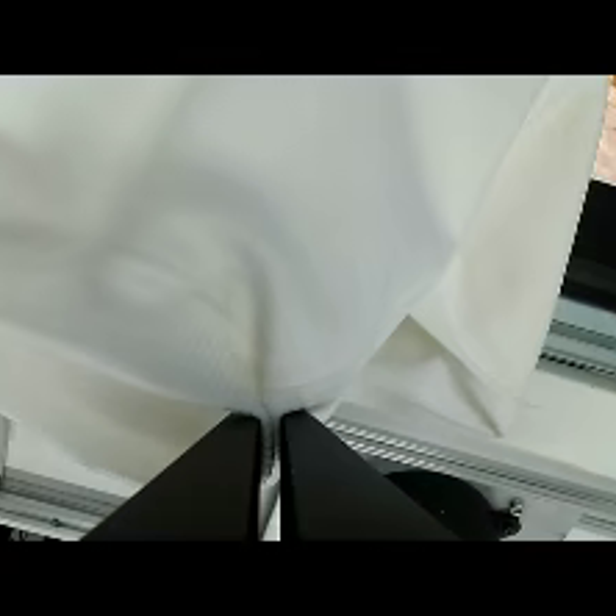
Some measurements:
For the log: distance between the point at (367,373) and the point at (359,428)? Use millimeters. Answer: 42 millimetres
For this image, is the camera closer to the point at (359,428) or not, when compared with the point at (606,245)? Answer: no
From this vantage point, how far off is the point at (425,392)? Use millimeters. Answer: 381 millimetres
The point at (423,423) to the point at (51,481), how far? Use millimeters. Answer: 269 millimetres
How far off is the point at (425,392) from the point at (606,245)? Use millimeters. Answer: 123 millimetres
For this image, determine the depth of the point at (595,317). Use millimeters. Answer: 356 millimetres
How far is the point at (367,373) from where the picture was taken? Use millimeters. Answer: 384 millimetres
